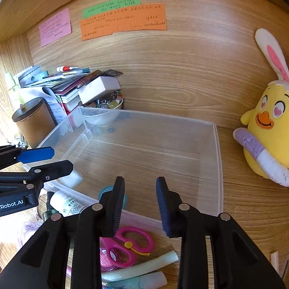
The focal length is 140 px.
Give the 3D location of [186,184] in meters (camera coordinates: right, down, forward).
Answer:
(0.067, 0.063, 0.204)

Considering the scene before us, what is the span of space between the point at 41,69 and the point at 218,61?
53.2cm

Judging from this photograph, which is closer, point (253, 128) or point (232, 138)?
point (253, 128)

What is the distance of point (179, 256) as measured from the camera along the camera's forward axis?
128mm

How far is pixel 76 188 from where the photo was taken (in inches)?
8.10

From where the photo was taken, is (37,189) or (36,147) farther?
(36,147)

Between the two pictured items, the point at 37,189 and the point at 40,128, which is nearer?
the point at 37,189

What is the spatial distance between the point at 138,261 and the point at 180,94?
31.6 centimetres

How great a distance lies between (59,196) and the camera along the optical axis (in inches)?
5.71

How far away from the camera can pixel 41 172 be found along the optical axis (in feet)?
0.332

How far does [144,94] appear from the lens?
317 millimetres

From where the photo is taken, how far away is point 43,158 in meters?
0.156

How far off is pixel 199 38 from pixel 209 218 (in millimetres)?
284

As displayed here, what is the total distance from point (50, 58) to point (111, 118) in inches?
12.99

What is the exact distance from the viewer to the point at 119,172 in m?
0.228

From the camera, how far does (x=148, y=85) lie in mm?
298

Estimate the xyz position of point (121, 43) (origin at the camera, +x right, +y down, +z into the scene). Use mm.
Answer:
(-48, -223, 242)
